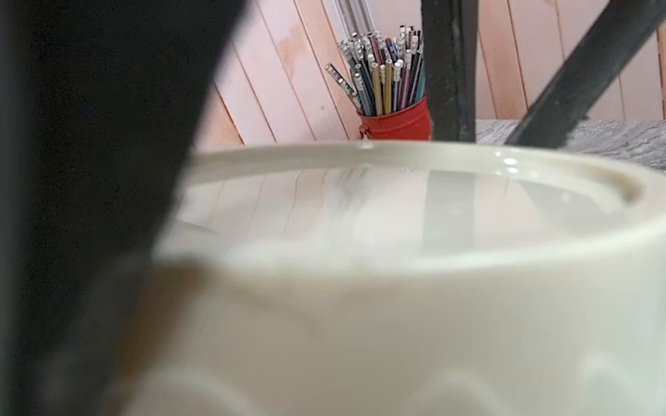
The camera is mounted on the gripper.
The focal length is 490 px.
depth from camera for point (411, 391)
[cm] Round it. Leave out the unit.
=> 5
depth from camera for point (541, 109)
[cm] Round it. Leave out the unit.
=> 10
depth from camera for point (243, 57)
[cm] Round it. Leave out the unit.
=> 67
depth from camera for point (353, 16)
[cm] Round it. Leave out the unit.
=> 78
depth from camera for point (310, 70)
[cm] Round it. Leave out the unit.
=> 75
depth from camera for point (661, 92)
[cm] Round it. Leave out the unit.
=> 58
